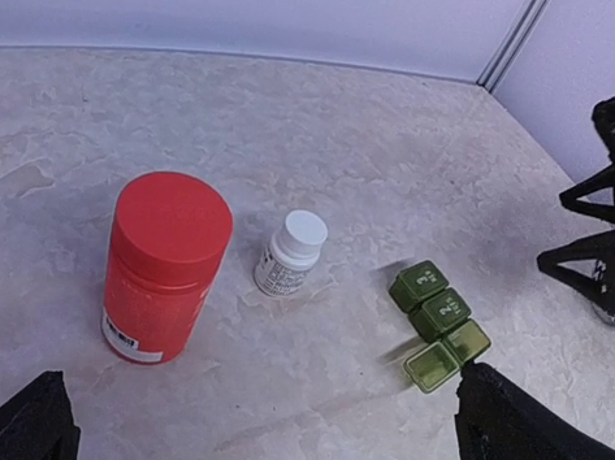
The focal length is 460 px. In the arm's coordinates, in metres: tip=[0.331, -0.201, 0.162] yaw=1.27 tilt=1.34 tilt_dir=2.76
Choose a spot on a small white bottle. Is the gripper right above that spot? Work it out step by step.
Small white bottle: pixel (293, 250)
Going straight down, the gripper lands: below the picture
Offset right in the picture ≈ 0.056 m
Offset up in the picture ≈ 0.143 m
Picture right, in the arm's axes = (cos(yaw), sin(yaw)) = (cos(1.27), sin(1.27)) = (0.296, 0.955)
Picture up, in the arm's axes = (-sin(yaw), cos(yaw)) = (-0.955, 0.296)
Move = offset right × picture right + offset up × picture up = 0.056 × (0.296, 0.955) + 0.143 × (-0.955, 0.296) = (-0.120, 0.096) m
Goal = tip + move = (0.331, -0.201) + (-0.120, 0.096) = (0.211, -0.105) m
Length of the move = √((-0.120)² + 0.096²) = 0.154 m
Lined up (within 0.02 m)? 0.154 ≥ 0.02, so no
